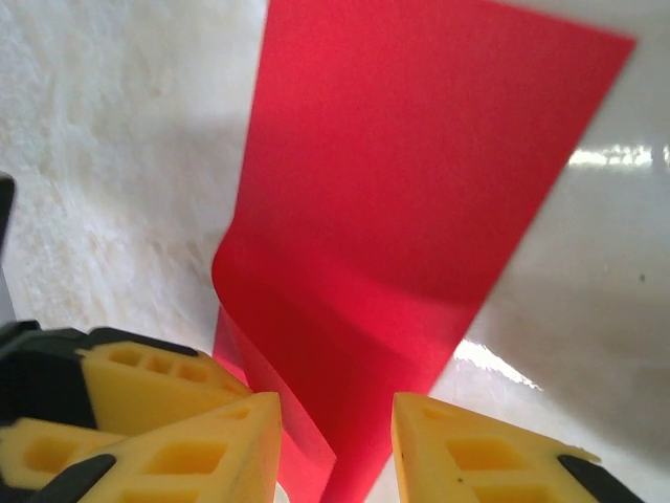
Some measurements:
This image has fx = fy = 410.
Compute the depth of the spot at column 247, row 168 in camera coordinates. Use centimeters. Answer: About 14.4 centimeters
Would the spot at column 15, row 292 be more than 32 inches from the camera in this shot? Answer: No
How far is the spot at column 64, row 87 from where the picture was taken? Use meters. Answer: About 0.237 meters
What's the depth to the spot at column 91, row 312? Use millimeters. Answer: About 309 millimeters
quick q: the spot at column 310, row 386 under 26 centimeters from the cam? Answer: Yes
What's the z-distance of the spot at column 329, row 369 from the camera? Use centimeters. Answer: About 14.1 centimeters
